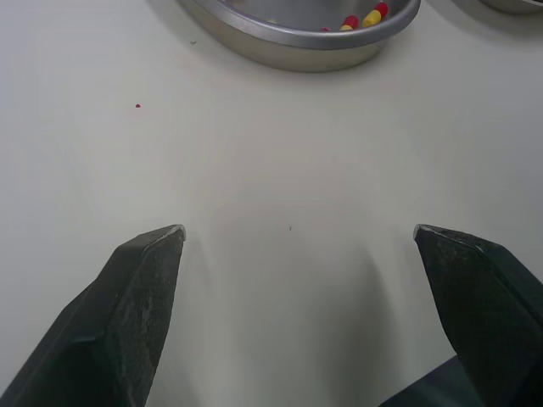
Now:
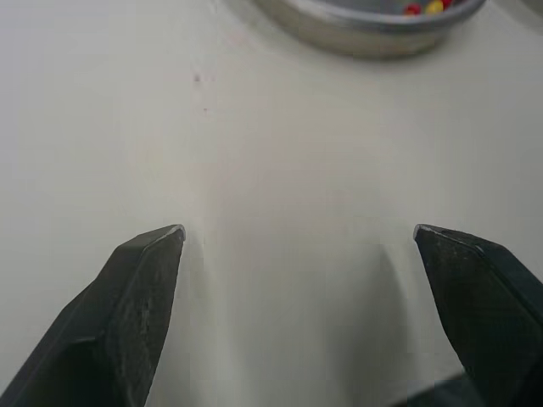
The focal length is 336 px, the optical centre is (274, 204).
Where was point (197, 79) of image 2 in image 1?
[142, 105]
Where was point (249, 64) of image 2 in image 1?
[195, 85]
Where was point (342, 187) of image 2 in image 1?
[295, 205]
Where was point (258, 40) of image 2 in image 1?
[202, 60]
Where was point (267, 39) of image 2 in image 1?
[212, 58]
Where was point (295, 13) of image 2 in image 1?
[236, 33]
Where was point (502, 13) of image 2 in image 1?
[437, 19]
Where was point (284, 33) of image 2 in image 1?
[229, 51]
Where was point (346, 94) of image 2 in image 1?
[294, 109]
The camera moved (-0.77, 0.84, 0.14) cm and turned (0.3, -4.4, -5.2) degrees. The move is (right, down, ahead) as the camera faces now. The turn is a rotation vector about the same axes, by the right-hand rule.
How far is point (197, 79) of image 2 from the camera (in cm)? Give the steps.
Same point in image 1: (142, 105)
Lens distortion: small
Without the rotation = (142, 105) rotated by (-0.3, 4.4, 5.2) degrees = (180, 99)
Shift in y = 99 - 79 = 20 px
Pixels from centre = 99 - 204 = -105 px
Depth = (focal length * move down - pixels from centre * move ahead) / shift = (336 * 0.84 - (-105) * 0.14) / 20 = (282.24 - (-14.7)) / 20 = 296.94 / 20 = 14.8 cm
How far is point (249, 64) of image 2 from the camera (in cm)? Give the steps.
Same point in image 1: (195, 85)
Lens distortion: small
Without the rotation = (195, 85) rotated by (-0.3, 4.4, 5.2) degrees = (233, 83)
Shift in y = 83 - 64 = 19 px
Pixels from centre = 83 - 204 = -121 px
Depth = (focal length * move down - pixels from centre * move ahead) / shift = (336 * 0.84 - (-121) * 0.14) / 19 = (282.24 - (-16.94)) / 19 = 299.18 / 19 = 15.7 cm
